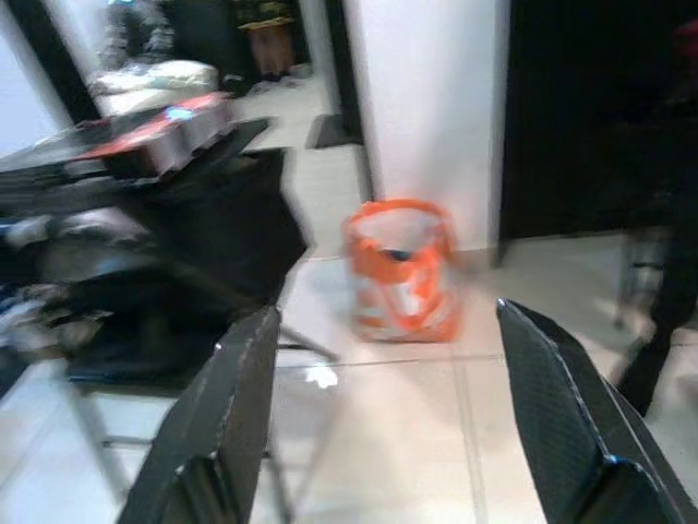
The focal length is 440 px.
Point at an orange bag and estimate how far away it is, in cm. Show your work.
Pixel: (402, 270)
Opposite edges: (352, 275), (450, 267)
Span in pixels = √((450 - 352)² + (275 - 267)²) = 98 px
Real span ≈ 25.6 cm
Distance from the camera = focal length · real span / span in pixels = 440 · 25.6 / 98 = 114.9 cm
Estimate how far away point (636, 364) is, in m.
0.893
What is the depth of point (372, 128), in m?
1.079
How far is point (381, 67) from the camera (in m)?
0.983
